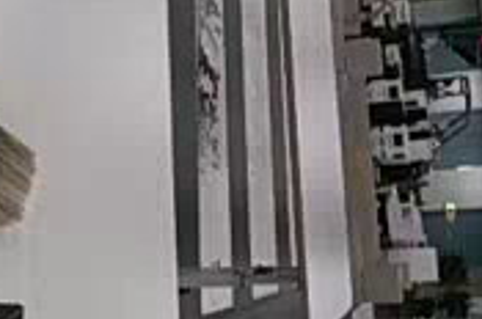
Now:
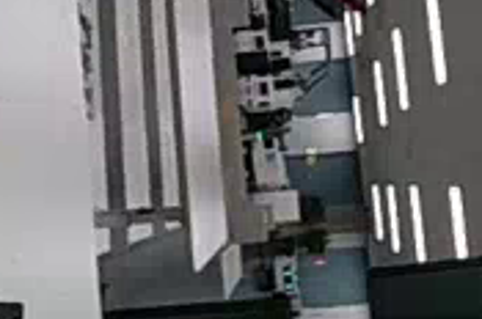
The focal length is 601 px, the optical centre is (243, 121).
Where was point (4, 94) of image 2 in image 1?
[59, 142]
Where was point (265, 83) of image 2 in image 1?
[400, 134]
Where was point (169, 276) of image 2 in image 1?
out of view
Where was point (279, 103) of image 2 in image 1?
[415, 155]
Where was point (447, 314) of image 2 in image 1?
out of view
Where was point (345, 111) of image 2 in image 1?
out of view
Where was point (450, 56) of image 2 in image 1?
out of view
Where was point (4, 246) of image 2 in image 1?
out of view
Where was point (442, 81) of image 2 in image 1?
out of view
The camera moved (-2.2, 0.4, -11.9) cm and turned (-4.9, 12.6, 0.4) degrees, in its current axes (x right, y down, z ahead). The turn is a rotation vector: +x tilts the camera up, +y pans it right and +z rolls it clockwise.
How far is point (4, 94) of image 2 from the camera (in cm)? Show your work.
Same point in image 1: (59, 142)
Lens distortion: small
Corrected for the turn = (59, 142) rotated by (4.9, -12.6, -0.4) degrees = (-99, 92)
Shift in x = -99 - 4 = -103 px
Pixels from centre = -99 - 243 = -342 px
Depth = (focal length · move right - pixels from centre · move ahead) / shift = (601 · (-2.2) - (-342) · (-11.9)) / (-103) = (-1322.2 - 4069.8) / (-103) = -5392 / (-103) = 52.3 cm
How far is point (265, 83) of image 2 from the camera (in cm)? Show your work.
Same point in image 1: (400, 134)
Lens distortion: small
Corrected for the turn = (400, 134) rotated by (4.9, -12.6, -0.4) degrees = (264, 82)
Shift in x = 264 - 265 = -1 px, too small to triangulate
Depth by eye ≈ 975.2 cm
